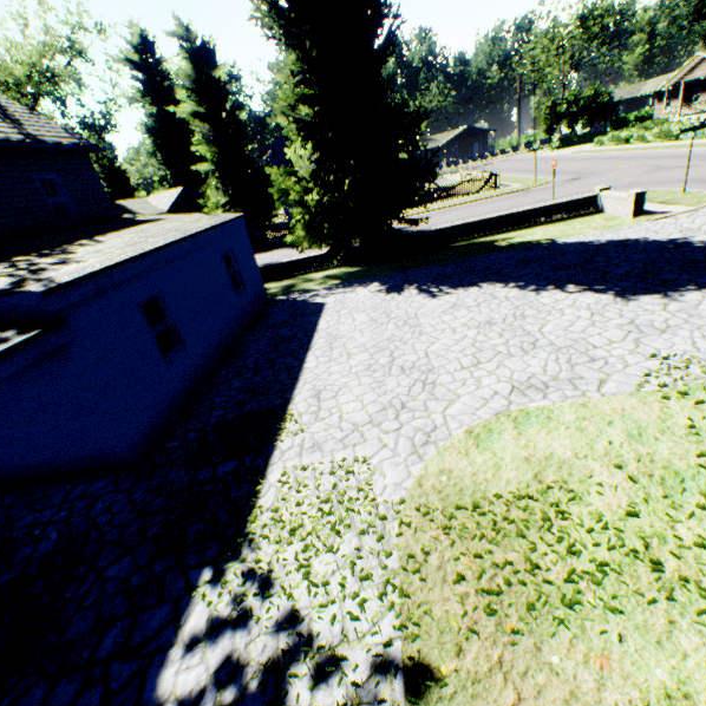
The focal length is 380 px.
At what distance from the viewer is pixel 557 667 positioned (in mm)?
3191

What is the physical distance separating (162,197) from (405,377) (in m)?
49.2

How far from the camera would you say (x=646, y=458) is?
16.1 feet

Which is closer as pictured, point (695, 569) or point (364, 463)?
point (695, 569)

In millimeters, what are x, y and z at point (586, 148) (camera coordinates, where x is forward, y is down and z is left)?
(48166, -25509, -29075)

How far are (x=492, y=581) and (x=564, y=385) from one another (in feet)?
12.8

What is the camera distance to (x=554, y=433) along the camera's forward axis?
5614 millimetres

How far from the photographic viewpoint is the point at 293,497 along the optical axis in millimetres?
5539

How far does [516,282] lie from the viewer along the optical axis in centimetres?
1149

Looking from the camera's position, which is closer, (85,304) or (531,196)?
(85,304)

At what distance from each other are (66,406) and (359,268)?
13.0m

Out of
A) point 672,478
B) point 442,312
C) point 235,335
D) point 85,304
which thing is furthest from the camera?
point 235,335

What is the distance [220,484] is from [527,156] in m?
65.8

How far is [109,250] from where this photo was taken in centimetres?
844

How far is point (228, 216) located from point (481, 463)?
1256 cm

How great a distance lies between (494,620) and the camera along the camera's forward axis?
11.8ft

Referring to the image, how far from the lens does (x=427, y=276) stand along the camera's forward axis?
1397cm

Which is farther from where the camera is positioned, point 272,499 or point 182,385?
point 182,385

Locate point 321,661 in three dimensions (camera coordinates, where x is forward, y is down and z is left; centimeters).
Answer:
(357, 296, 30)

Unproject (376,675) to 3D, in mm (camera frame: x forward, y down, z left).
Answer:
(3384, 2925, -207)

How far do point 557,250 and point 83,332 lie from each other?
14081 mm

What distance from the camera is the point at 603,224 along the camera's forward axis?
1510 cm

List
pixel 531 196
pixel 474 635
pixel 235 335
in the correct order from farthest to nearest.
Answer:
pixel 531 196
pixel 235 335
pixel 474 635
